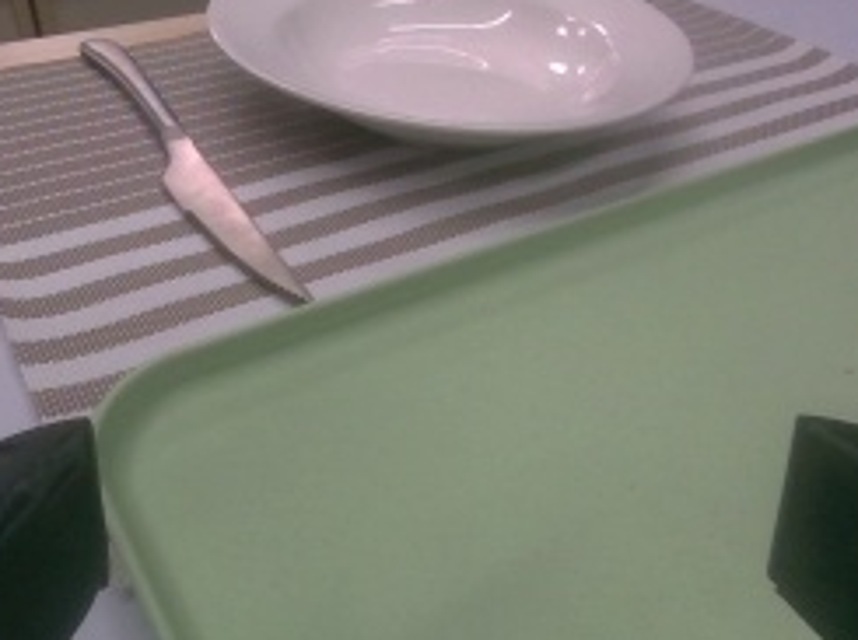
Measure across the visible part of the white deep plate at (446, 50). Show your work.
Actual size ≈ 18.7 cm
Edge pixels: (236, 62), (691, 62)
Apparent size = 691 − 236 = 455 px
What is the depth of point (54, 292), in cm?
24.2
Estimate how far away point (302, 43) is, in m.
0.35
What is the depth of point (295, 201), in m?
0.29
